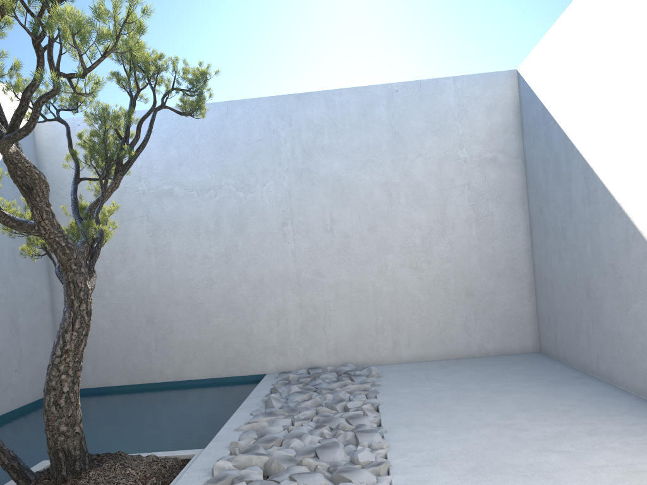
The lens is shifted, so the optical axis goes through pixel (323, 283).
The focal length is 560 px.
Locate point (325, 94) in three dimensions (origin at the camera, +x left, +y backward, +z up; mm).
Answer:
(-22, -5510, 1861)

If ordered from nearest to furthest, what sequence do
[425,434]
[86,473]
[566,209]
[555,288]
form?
[86,473] < [425,434] < [566,209] < [555,288]

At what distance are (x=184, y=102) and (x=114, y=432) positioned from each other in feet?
7.79

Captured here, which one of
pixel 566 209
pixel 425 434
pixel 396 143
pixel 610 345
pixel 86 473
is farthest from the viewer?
pixel 396 143

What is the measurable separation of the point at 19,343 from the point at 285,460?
11.3ft

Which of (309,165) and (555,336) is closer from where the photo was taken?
(555,336)

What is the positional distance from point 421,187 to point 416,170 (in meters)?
0.17

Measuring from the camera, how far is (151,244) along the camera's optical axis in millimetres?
5651

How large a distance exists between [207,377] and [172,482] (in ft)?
9.43

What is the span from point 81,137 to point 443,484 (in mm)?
2630

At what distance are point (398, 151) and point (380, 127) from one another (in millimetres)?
302

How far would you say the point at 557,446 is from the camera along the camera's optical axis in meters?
2.79

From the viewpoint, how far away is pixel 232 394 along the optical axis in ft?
16.4

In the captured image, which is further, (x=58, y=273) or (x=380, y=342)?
(x=380, y=342)

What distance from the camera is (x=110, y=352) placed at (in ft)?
18.7

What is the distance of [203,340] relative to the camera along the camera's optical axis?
5.65m

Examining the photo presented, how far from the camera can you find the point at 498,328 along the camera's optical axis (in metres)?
5.48

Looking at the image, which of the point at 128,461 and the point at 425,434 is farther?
the point at 425,434

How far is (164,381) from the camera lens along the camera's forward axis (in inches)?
224

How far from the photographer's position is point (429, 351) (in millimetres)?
5520

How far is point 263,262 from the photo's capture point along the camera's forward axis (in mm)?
5593

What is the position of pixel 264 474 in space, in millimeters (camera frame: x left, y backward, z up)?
(302, -2860, -981)

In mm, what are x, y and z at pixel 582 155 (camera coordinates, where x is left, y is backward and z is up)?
(-1897, -4087, 937)
